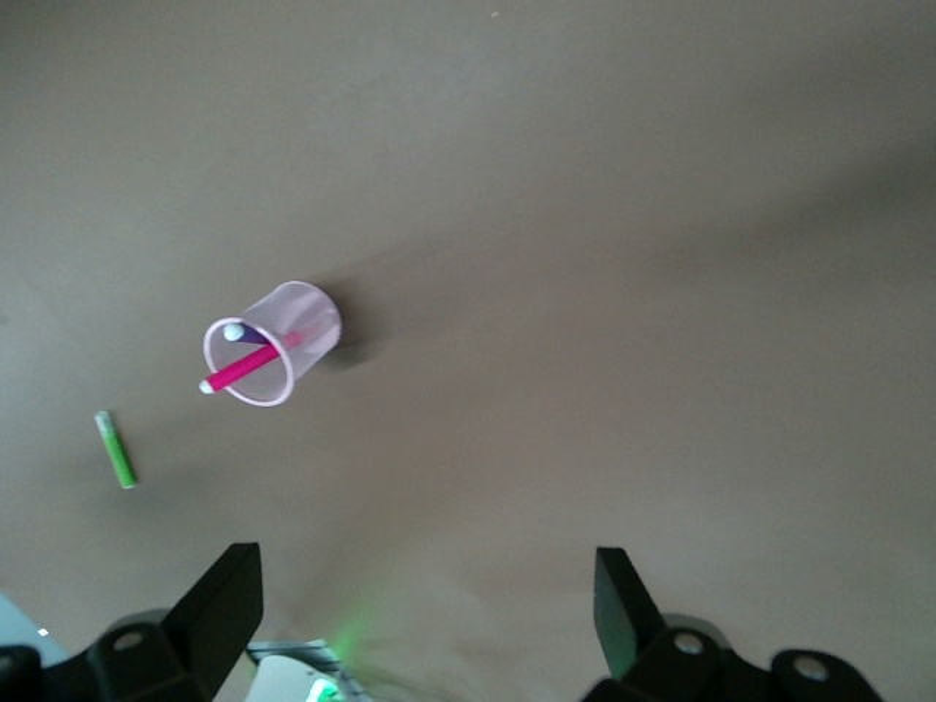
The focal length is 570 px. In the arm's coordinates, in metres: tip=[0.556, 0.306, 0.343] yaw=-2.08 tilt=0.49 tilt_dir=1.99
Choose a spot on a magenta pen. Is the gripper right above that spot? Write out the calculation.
Magenta pen: at (242, 364)
Where the gripper would land: (586, 227)
Offset right in the picture: about -0.288 m
Offset up in the picture: about -0.126 m
Picture right, in the arm's axes = (cos(yaw), sin(yaw)) = (cos(-2.08), sin(-2.08)) = (-0.487, -0.873)
Picture up, in the arm's axes = (-sin(yaw), cos(yaw)) = (0.873, -0.487)
Move = offset right * picture right + offset up * picture up = -0.288 * (-0.487, -0.873) + (-0.126) * (0.873, -0.487) = (0.030, 0.313) m
Target = tip + move = (0.556, 0.306) + (0.030, 0.313) = (0.586, 0.619) m
Length of the move = sqrt(0.030^2 + 0.313^2) = 0.314 m
Lined up (within 0.02 m)? 0.314 >= 0.02, so no
